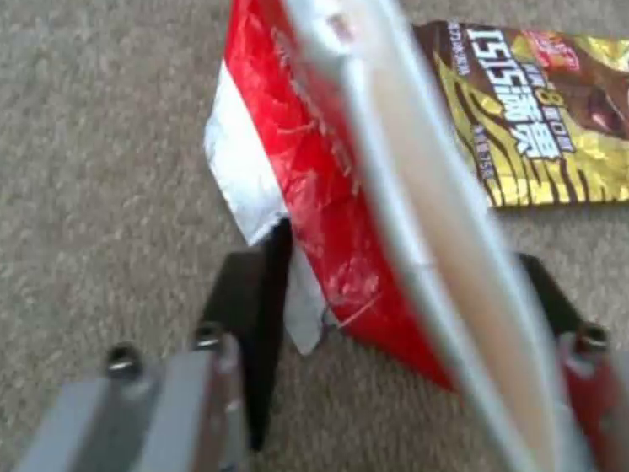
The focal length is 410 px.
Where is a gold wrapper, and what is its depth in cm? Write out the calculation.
Pixel: (565, 119)
Endpoints: (578, 202), (580, 36)
Apparent size = √((580 - 578)² + (202 - 36)²) = 166 px
Real size ≈ 7.3 cm
Distance = focal length × real size / apparent size = 410 × 7.3 / 166 = 18.0 cm
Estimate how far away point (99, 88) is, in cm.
14.2
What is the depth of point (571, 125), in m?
0.18
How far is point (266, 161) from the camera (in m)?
0.13
